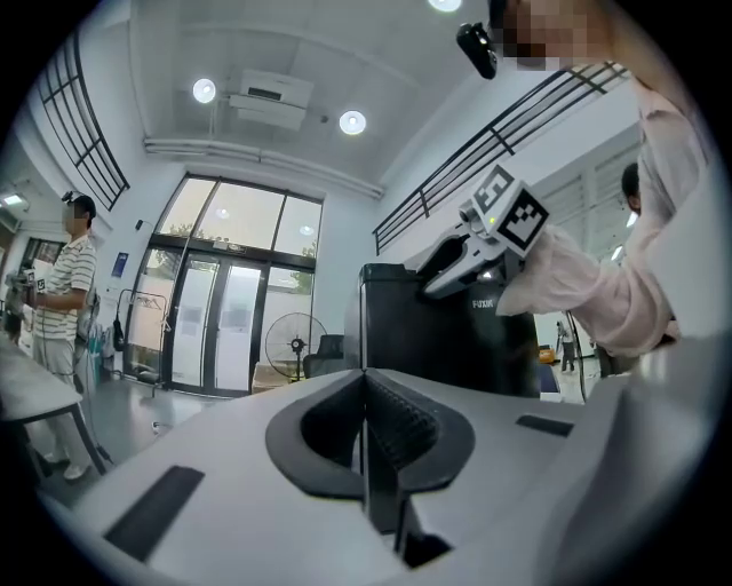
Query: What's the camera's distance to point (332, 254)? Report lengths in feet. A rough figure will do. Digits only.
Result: 12
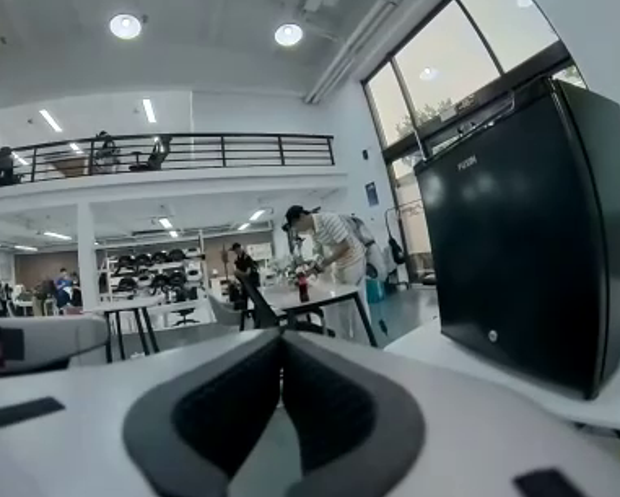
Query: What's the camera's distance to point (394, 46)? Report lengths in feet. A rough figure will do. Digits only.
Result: 13
